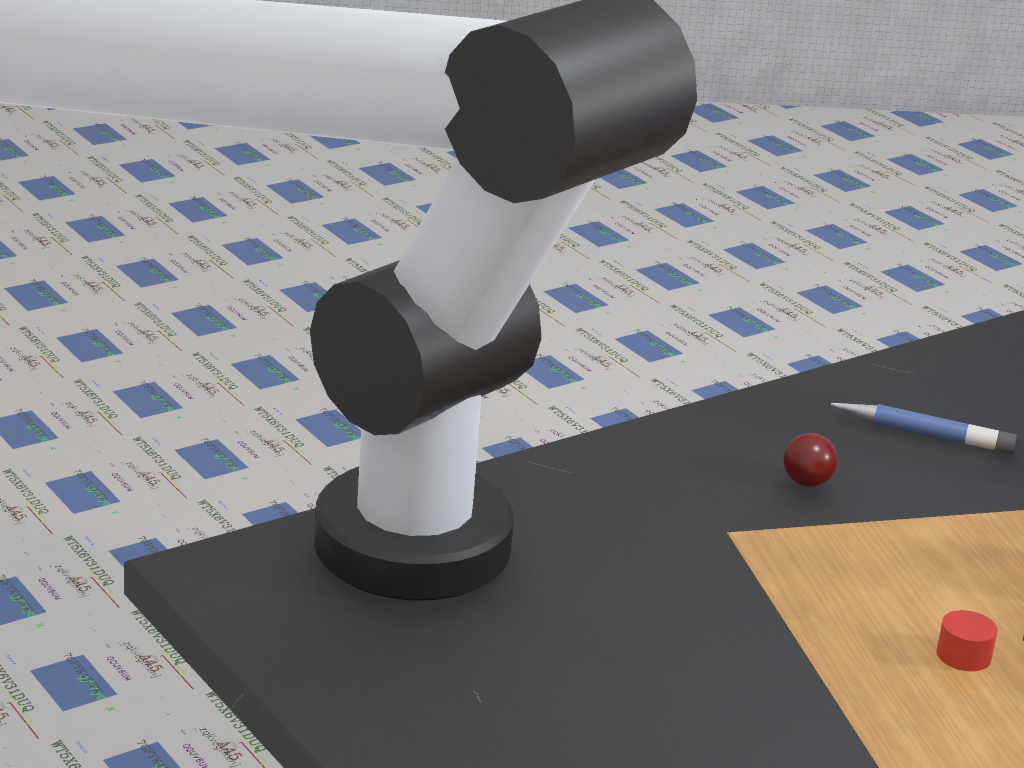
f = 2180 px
(1) What's the distance from my viewpoint to the cap at (966, 640), in centimeters?
Solution: 139 cm
(2) How much is the distance from the cap at (966, 640) to the marker at (934, 426), in centimeters?
Solution: 31 cm
(3) Please report the distance between the lens and the marker at (934, 426). (in centimeters)
Solution: 168 cm
(4) How far into the scene is the spot at (274, 286), counting from the camera, in centimeters?
Solution: 333 cm
